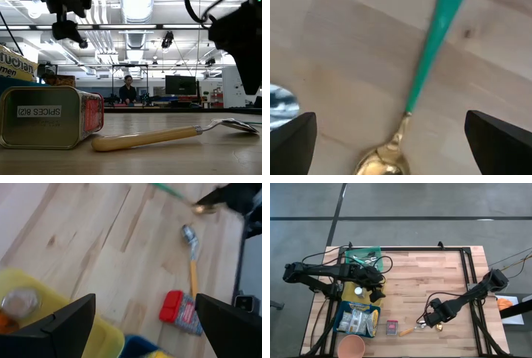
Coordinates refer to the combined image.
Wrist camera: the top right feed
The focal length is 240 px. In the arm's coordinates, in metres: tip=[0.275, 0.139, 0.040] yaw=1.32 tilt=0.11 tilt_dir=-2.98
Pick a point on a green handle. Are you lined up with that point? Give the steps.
Green handle: at (435, 31)
Where the gripper would land: (393, 92)
Offset right in the picture ~ 0.025 m
Offset up in the picture ~ 0.038 m
Picture right, in the arm's axes = (cos(yaw), sin(yaw)) = (cos(1.32), sin(1.32)) = (0.248, 0.969)
Picture up, in the arm's axes = (-sin(yaw), cos(yaw)) = (-0.969, 0.248)
Move = offset right * picture right + offset up * picture up = 0.025 * (0.248, 0.969) + 0.038 * (-0.969, 0.248) = (-0.031, 0.034) m
Goal = tip + move = (0.275, 0.139) + (-0.031, 0.034) = (0.244, 0.173) m
Distance to move = sqrt((-0.031)**2 + 0.034**2) = 0.046 m
Lined up (within 0.02 m)? 0.046 >= 0.02, so no
